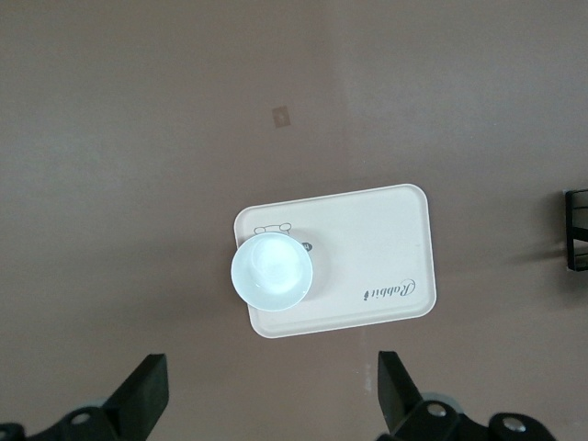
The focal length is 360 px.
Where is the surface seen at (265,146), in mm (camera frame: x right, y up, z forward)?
(-49, 120, 550)

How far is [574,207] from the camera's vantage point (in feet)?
1.831

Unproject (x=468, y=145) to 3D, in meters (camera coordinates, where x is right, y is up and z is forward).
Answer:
(0.267, 0.123, 0.551)

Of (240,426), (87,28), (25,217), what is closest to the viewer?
(87,28)

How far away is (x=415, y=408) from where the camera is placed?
0.358 feet

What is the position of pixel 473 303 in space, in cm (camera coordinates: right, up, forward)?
(29.3, -13.1, 58.7)

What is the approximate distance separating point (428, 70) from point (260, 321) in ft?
1.553

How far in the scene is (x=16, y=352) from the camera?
0.593 m

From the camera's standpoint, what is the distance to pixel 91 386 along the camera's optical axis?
60.2cm

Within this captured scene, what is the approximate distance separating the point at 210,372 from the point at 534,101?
0.677 metres

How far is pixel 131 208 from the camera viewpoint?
0.562 metres

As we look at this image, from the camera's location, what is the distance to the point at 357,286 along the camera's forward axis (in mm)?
580

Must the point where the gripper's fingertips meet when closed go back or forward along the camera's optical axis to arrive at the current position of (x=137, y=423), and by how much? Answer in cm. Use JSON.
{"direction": "back", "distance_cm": 4.3}

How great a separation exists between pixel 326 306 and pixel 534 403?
0.404m

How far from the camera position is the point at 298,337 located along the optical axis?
59.3cm

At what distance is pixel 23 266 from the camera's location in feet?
1.883

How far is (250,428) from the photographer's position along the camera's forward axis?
24.20 inches

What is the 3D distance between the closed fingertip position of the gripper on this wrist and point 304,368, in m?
0.473

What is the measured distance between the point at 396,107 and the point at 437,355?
412mm

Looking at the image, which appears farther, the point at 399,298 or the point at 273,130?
the point at 399,298

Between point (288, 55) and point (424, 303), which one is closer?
point (288, 55)

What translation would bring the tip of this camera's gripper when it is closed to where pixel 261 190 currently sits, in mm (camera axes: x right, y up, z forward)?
(-45, 115, 395)

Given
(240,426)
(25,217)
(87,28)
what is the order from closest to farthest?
(87,28), (25,217), (240,426)

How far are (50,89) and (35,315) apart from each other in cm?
36.5

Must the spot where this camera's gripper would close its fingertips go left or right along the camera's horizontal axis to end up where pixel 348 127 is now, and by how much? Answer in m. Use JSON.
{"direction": "right", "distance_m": 0.090}

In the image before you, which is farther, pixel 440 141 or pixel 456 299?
pixel 456 299

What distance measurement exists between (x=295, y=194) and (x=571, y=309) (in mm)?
500
